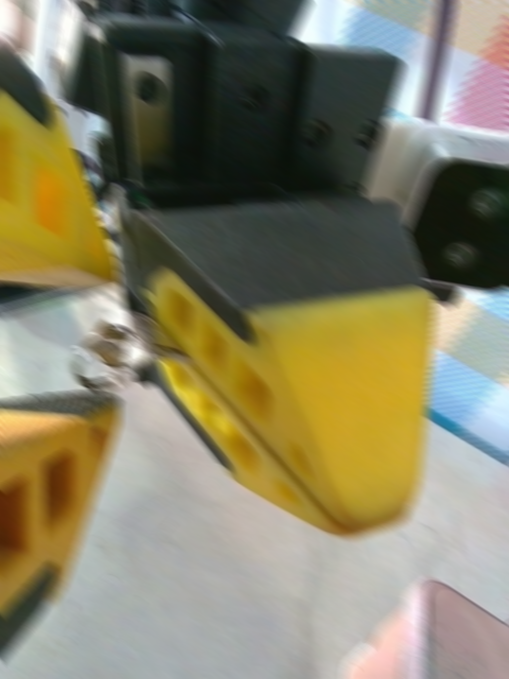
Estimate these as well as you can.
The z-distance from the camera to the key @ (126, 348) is nine centimetres.
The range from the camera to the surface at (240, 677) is twenty-two centimetres.
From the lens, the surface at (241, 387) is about eight centimetres away.
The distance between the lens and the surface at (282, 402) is seven centimetres.
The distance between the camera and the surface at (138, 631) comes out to twenty-two centimetres.
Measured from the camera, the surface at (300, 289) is seven centimetres away.
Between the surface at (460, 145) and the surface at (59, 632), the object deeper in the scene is the surface at (59, 632).
